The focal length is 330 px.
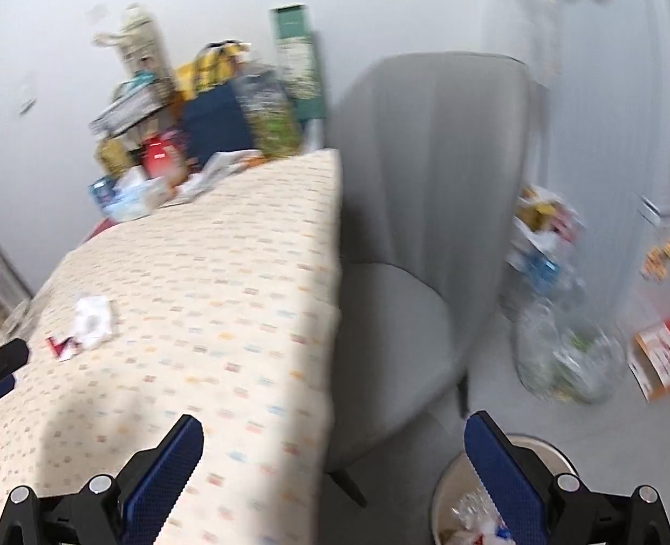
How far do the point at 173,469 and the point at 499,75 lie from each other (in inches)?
21.25

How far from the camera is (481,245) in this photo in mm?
429

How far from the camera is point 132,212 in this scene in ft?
1.95

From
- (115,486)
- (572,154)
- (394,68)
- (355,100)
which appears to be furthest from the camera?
(572,154)

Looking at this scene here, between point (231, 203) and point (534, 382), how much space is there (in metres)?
0.91

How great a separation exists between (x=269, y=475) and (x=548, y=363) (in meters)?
0.87

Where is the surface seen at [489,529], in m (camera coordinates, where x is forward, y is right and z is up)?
(0.458, 0.316, -0.494)

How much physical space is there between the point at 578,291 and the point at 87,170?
1799 mm

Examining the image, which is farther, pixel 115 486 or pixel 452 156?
pixel 452 156

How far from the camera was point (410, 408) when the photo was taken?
487 millimetres

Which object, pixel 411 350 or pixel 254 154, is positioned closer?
pixel 411 350

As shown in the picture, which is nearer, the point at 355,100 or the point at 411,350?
the point at 411,350

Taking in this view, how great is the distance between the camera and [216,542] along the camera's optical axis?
0.13 m

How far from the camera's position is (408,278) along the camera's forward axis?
0.71 m

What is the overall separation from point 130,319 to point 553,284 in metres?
1.00

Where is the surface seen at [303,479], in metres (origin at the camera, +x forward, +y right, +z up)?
(0.183, -0.021, -0.132)

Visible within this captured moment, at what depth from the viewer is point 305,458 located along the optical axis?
0.19m

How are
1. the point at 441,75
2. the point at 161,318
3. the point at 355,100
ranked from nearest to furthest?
the point at 161,318, the point at 441,75, the point at 355,100

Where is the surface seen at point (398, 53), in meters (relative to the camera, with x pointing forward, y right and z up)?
(0.819, 0.185, 0.661)

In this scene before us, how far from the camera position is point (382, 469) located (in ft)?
2.61

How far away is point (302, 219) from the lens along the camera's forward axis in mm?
395

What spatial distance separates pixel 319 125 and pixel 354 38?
318mm

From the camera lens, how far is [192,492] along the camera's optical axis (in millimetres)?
162
